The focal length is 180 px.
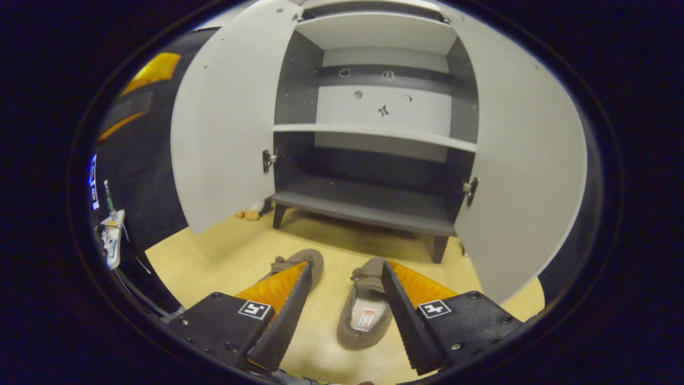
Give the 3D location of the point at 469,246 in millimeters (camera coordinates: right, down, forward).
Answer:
(219, 98, 225)

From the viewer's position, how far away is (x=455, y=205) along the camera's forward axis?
35.8 cm

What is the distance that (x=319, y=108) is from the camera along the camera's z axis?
562 millimetres

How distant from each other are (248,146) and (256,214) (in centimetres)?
29.2

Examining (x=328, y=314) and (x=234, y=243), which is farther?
(x=234, y=243)

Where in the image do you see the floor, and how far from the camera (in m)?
(213,256), 0.324 m

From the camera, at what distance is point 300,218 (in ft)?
1.819

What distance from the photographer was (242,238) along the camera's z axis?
42.1cm

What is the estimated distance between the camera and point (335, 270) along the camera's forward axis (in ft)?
1.163

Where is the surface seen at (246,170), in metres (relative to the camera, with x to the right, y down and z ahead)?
(-0.210, -0.065, 0.326)

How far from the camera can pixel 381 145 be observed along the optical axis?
55.3 cm

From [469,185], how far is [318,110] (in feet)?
1.858

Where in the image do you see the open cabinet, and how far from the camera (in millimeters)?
(369,206), 418 millimeters

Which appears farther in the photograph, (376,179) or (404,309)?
(376,179)

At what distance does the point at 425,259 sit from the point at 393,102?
1.833 feet

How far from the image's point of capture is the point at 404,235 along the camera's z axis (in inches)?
19.85

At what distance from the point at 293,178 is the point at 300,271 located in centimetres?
43.4

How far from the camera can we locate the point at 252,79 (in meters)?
0.240

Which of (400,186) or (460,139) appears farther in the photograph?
(400,186)
